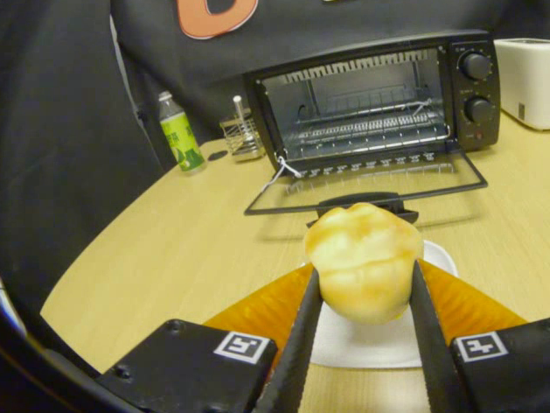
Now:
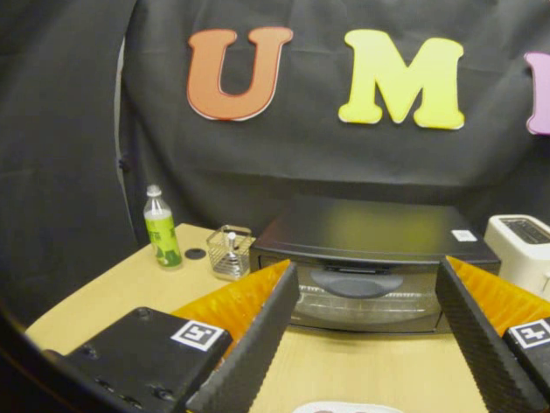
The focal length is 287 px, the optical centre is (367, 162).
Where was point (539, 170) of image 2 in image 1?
[536, 18]
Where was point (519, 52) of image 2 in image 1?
out of view
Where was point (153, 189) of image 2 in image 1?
[164, 92]
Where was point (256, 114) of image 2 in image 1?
[248, 17]
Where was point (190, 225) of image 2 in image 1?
[213, 141]
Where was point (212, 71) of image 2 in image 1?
[198, 2]
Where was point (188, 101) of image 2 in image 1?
[184, 33]
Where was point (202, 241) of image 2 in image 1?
[223, 143]
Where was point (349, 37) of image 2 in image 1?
out of view
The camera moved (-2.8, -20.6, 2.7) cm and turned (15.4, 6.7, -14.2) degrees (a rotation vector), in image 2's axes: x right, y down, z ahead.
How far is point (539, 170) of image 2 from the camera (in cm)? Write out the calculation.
In image 1: (536, 18)
Lens distortion: too large to triangulate
Estimated depth ~ 77.9 cm
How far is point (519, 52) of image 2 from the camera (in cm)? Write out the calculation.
In image 1: out of view, so can't triangulate
Estimated depth ~ 76.9 cm
